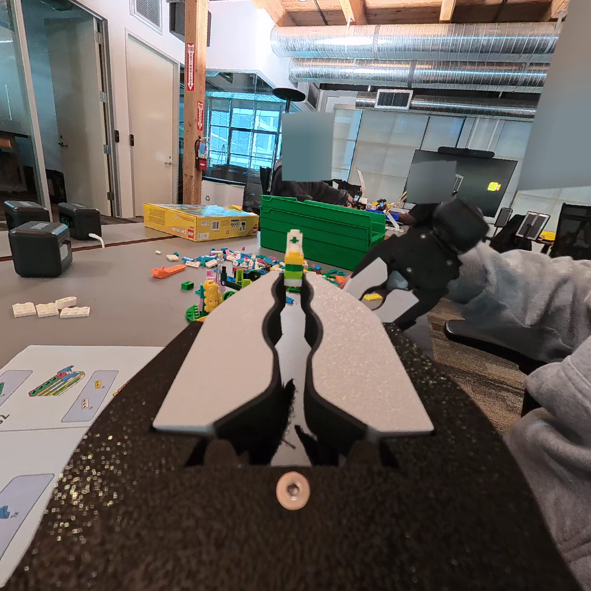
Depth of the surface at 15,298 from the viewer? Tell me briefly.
Close to 0.30 m.
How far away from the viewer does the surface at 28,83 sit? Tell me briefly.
About 2.88 m.
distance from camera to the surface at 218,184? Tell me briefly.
Somewhere near 4.56 m.
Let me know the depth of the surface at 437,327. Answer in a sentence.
The camera is 2.29 m from the surface at 437,327.
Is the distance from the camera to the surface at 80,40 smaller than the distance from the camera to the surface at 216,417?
No.
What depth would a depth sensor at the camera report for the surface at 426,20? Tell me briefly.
Looks like 4.28 m.
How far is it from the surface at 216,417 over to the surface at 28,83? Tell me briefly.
4.56 m or so.
